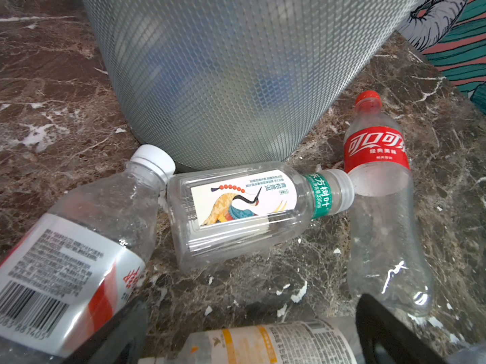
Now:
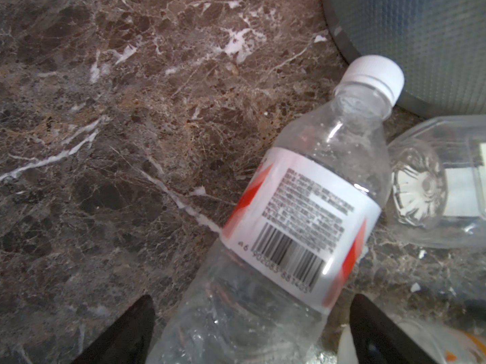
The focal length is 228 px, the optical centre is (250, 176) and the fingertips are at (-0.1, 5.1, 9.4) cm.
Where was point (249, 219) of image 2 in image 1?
out of view
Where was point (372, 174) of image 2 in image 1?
[131, 225]
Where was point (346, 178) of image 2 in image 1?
[98, 230]
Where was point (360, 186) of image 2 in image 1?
[111, 235]
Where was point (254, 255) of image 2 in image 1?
out of view
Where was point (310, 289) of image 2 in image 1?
[47, 334]
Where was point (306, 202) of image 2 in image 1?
[56, 255]
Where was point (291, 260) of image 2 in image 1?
[30, 311]
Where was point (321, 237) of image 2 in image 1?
[66, 283]
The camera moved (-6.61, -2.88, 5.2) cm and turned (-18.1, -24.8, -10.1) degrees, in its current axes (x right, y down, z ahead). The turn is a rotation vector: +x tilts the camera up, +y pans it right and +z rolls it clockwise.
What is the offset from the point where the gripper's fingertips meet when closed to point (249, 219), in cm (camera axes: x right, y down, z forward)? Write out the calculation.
Same point in image 1: out of view, so can't triangulate
Depth by eye ≈ 10.0 cm
Right of the camera ≈ 0.0 cm
Down from the camera ≈ 1.7 cm
From the fingertips = (right, down, depth) - fingertips = (0.0, 1.7, 10.0) - (-0.1, 5.1, 9.4) = (0.1, -3.4, 0.6) cm
If I closed now, would that point be between the fingertips? no
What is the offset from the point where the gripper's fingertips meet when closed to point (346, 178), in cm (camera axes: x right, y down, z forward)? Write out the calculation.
Same point in image 1: (98, 230)
Lens distortion: small
Without the rotation = (98, 230) rotated by (18.1, 24.8, 10.1) degrees = (215, 139)
Parallax in x = 215 - 346 = -131 px
Pixels from centre = 215 - 250 = -35 px
Depth = (focal length · move right - pixels from centre · move ahead) / parallax = (228 · (-6.61) - (-35) · 5.2) / (-131) = (-1507.08 - (-182)) / (-131) = -1325.08 / (-131) = 10.1 cm
Right of the camera = (x - centre x) · depth / focal length = (346 - 250) · 10.1 / 228 = 4.3 cm
Down from the camera = (y - centre y) · depth / focal length = (178 - 176) · 10.1 / 228 = 0.1 cm
From the fingertips = (right, down, depth) - fingertips = (4.3, 0.1, 10.1) - (-0.1, 5.1, 9.4) = (4.4, -5.0, 0.7) cm
If I closed now, would that point be between the fingertips? no
